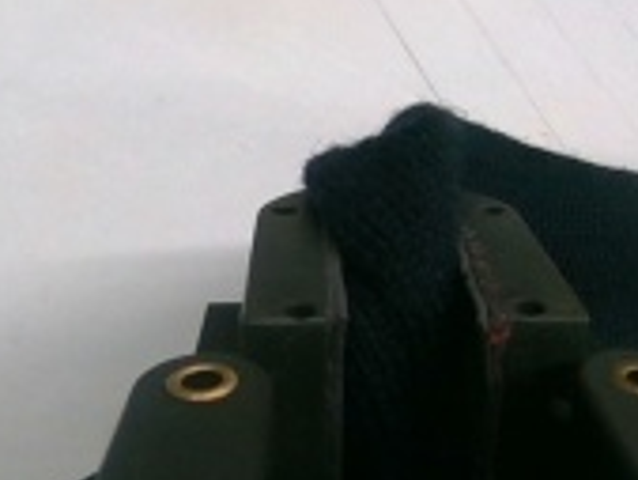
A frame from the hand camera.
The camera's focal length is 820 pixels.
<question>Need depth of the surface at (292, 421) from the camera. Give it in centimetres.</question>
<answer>8.4 cm</answer>
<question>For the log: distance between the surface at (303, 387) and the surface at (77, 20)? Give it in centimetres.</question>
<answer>13.2 cm</answer>
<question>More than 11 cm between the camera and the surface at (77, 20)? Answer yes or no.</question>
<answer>yes</answer>
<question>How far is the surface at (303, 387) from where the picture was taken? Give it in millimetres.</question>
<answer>84 mm</answer>
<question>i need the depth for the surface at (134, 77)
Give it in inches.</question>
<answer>7.2 in</answer>
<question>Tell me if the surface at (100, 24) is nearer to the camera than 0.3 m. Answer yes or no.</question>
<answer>yes</answer>
